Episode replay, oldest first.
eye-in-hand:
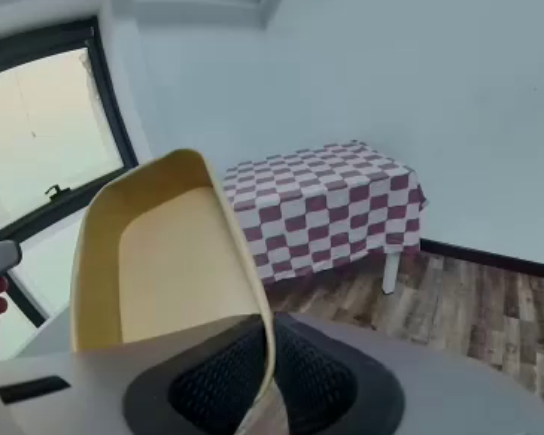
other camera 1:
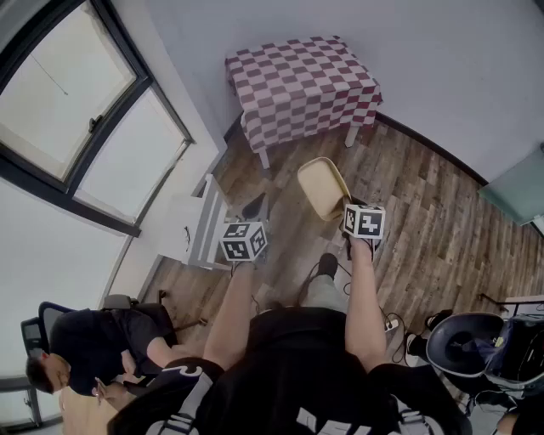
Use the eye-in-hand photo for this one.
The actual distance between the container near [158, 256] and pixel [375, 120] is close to 139.5 cm.
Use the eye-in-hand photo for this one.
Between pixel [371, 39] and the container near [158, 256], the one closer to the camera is the container near [158, 256].
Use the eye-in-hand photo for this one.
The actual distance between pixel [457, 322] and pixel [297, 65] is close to 179.9 cm.
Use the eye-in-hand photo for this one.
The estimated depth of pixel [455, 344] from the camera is 84.8 cm.
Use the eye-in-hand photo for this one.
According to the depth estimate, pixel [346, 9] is 93.7 cm from the camera.
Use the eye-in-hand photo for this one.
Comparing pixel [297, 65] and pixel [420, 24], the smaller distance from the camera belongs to pixel [420, 24].
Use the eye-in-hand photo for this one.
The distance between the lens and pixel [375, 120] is 120.3 cm.
